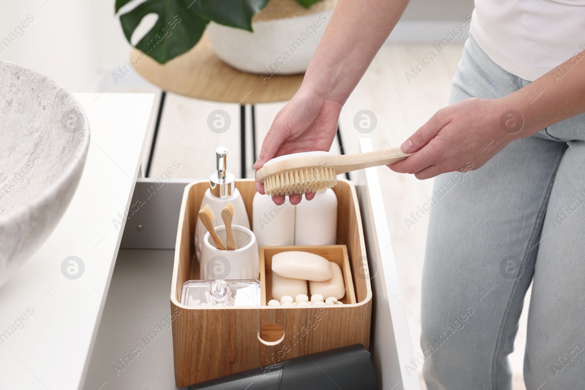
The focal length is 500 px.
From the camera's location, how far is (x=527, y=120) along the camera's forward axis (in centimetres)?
54

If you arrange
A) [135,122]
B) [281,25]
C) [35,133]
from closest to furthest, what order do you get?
[35,133]
[135,122]
[281,25]

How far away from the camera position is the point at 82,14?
6.23ft

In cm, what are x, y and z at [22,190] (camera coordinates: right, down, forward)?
(-26, 0, 48)

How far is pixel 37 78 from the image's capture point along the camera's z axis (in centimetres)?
51

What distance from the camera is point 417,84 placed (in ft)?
8.00

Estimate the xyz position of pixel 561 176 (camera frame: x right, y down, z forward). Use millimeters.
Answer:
(337, -23, 626)

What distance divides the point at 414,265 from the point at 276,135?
0.94m

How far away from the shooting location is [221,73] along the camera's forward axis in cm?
125

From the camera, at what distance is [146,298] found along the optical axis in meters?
0.70

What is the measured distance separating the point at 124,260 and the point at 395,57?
7.21ft

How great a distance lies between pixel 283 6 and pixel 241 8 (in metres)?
0.13

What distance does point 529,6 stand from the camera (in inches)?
23.6

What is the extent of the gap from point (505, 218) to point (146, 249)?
1.78 ft

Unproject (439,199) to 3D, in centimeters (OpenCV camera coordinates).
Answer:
(23, 1, 79)

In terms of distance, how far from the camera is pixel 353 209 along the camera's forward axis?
2.25 feet

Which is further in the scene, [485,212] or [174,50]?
[174,50]

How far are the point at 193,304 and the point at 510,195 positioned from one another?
0.45 meters

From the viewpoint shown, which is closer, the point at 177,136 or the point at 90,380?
the point at 90,380

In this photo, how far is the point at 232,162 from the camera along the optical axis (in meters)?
1.84

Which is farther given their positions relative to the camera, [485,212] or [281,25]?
[281,25]

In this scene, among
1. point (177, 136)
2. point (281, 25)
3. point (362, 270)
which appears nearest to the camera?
point (362, 270)

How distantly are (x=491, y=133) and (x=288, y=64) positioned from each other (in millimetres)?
734
